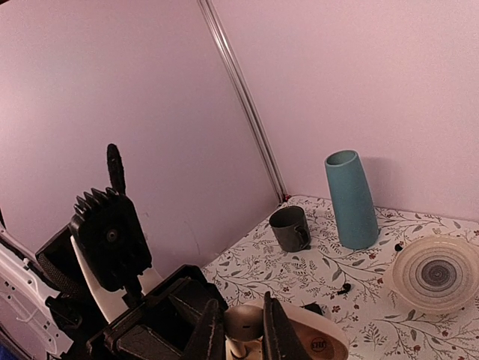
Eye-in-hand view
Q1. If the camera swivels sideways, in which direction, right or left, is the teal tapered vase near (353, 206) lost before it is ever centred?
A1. Left

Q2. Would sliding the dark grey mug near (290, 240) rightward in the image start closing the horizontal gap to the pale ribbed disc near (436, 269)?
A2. Yes

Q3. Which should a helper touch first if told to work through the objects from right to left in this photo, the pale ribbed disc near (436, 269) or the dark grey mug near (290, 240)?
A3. The pale ribbed disc

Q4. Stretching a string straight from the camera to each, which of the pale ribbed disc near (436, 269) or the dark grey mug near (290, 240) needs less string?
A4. The pale ribbed disc

